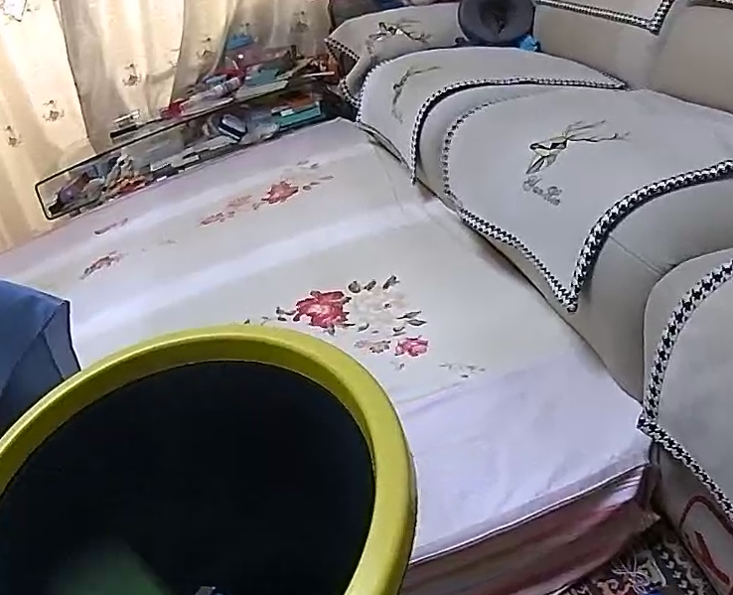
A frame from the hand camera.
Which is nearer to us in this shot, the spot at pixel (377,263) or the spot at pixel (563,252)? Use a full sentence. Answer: Comparing how far the spot at pixel (377,263) and the spot at pixel (563,252) are from the camera, the nearer is the spot at pixel (563,252).
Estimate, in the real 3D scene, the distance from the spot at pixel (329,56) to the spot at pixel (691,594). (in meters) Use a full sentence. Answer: A straight line from the spot at pixel (329,56) to the spot at pixel (691,594) would be 2.46 m long.
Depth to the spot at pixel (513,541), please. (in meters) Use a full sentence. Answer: From the viewpoint of this photo, the spot at pixel (513,541) is 0.72 m away.
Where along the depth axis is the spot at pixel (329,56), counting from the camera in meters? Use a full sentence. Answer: The z-distance from the camera to the spot at pixel (329,56) is 2.56 m.
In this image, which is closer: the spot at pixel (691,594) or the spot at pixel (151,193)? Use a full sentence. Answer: Checking the spot at pixel (691,594) against the spot at pixel (151,193), the one with less depth is the spot at pixel (691,594).
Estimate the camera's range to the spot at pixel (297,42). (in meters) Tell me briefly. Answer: The spot at pixel (297,42) sits 2.64 m from the camera.
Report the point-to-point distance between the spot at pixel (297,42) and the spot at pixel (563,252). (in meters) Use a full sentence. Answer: The distance separating the spot at pixel (297,42) and the spot at pixel (563,252) is roughly 2.19 m.
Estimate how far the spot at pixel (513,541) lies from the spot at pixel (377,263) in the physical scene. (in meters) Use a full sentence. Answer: The spot at pixel (377,263) and the spot at pixel (513,541) are 0.74 m apart.
